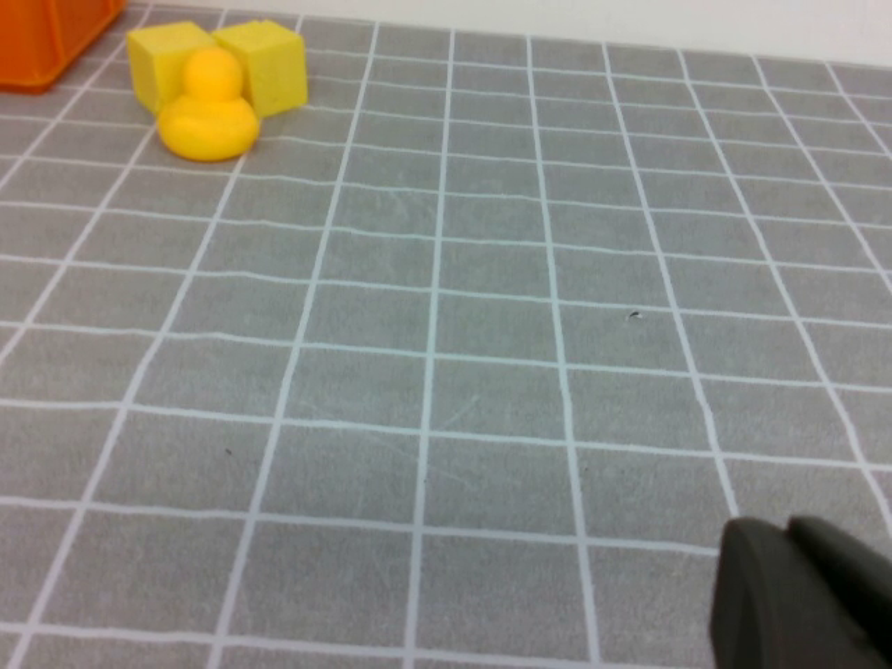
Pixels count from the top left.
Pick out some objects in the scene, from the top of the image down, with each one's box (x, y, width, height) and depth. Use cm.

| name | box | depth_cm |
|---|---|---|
| yellow cube | [213, 21, 95, 96] | 44.4 |
| yellow cube | [127, 21, 89, 93] | 42.0 |
| yellow rubber duck | [157, 47, 102, 115] | 40.9 |

